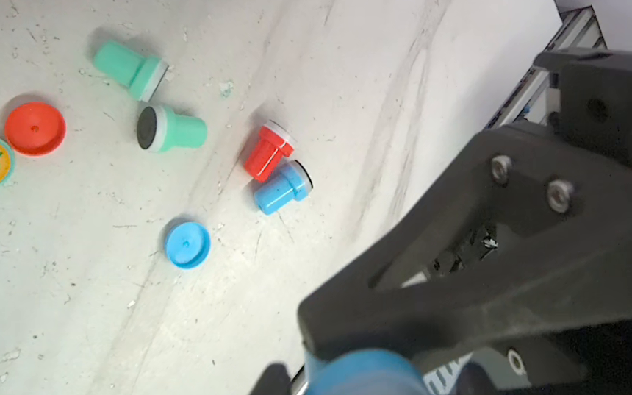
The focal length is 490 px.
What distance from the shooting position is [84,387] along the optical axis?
0.31 meters

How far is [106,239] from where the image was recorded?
0.31m

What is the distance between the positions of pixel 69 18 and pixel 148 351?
18.6 centimetres

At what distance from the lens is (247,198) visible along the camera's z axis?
35.1 cm

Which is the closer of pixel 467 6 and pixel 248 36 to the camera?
pixel 248 36

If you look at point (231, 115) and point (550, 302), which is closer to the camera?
point (550, 302)

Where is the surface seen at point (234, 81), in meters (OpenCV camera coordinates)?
(-0.054, -0.075, 0.339)

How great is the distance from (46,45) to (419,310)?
0.26 metres

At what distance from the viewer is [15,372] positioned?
29.2 cm

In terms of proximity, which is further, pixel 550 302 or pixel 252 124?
pixel 252 124

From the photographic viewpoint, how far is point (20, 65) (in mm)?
277

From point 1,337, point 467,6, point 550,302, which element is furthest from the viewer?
point 467,6

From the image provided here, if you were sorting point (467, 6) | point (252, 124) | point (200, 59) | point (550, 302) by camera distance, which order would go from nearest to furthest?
point (550, 302)
point (200, 59)
point (252, 124)
point (467, 6)

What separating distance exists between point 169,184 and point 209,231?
1.53 inches

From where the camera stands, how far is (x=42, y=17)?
279 millimetres

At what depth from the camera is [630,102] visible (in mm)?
111

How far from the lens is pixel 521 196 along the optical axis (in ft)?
0.40

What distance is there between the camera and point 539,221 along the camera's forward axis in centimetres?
11.8

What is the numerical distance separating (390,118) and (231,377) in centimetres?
21.4

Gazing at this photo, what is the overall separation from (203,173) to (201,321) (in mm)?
87

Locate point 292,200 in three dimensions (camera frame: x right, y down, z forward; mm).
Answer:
(-15, 0, 353)

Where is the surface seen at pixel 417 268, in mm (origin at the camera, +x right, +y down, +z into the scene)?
(26, 16, 124)

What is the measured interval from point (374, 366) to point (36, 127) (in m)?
0.25
